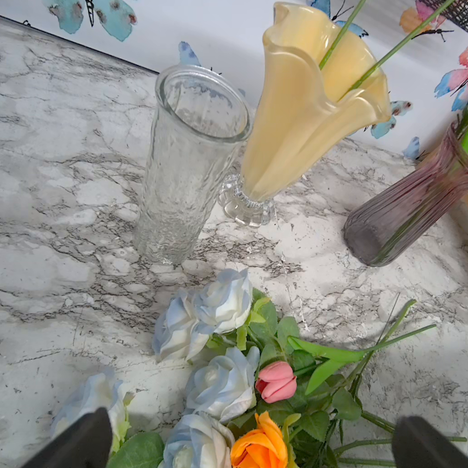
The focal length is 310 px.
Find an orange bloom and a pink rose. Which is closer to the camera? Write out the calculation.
Orange bloom: at (260, 456), depth ~ 24.4 cm
Pink rose: at (275, 384), depth ~ 29.0 cm
Depths: 24.4 < 29.0
Closer to the camera: orange bloom
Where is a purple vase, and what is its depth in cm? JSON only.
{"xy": [381, 228], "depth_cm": 45.2}
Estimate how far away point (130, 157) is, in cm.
42.2
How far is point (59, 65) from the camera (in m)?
0.443
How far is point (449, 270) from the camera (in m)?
0.606
